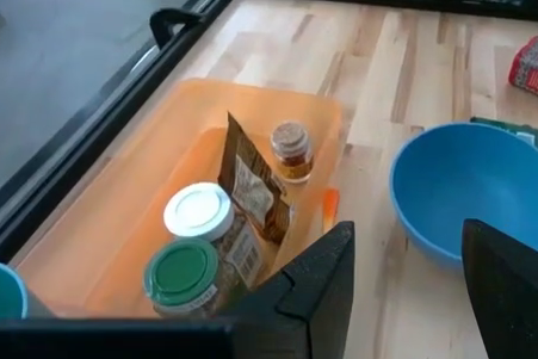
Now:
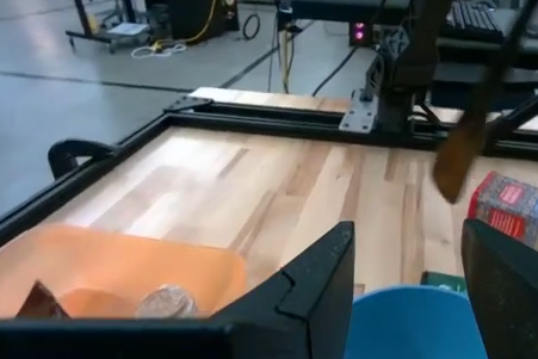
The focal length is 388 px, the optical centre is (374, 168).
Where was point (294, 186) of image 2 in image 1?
[358, 48]
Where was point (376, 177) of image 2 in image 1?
[429, 40]
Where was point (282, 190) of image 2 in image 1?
[348, 51]
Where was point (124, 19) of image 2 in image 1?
out of view
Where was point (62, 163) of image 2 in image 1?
[163, 31]
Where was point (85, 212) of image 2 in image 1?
[194, 71]
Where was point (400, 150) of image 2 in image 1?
[450, 15]
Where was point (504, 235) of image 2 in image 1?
on the gripper
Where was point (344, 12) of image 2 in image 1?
out of view
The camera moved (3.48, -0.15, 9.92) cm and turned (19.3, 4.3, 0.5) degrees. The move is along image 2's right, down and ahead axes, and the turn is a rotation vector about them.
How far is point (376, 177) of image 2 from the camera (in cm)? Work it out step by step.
Match in image 1: (429, 40)
Lens distortion: small
Corrected for the turn = (429, 40) rotated by (-19.3, -4.3, -0.5) degrees = (397, 175)
Parallax in x = 397 − 376 = 21 px
Pixels from centre = 397 − 374 = 23 px
Depth = (focal length × move right − pixels from centre × move ahead) ÷ parallax = (388 × 3.48 − 23 × 9.92) ÷ 21 = (1350.24 − 228.16) ÷ 21 = 1122.08 ÷ 21 = 53.4 cm
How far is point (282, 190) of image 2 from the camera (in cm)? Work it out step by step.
Match in image 1: (348, 51)
Lens distortion: small
Corrected for the turn = (348, 51) rotated by (-19.3, -4.3, -0.5) degrees = (320, 185)
Parallax in x = 320 − 282 = 38 px
Pixels from centre = 320 − 374 = -54 px
Depth = (focal length × move right − pixels from centre × move ahead) ÷ parallax = (388 × 3.48 − (-54) × 9.92) ÷ 38 = (1350.24 − (-535.68)) ÷ 38 = 1885.92 ÷ 38 = 49.6 cm
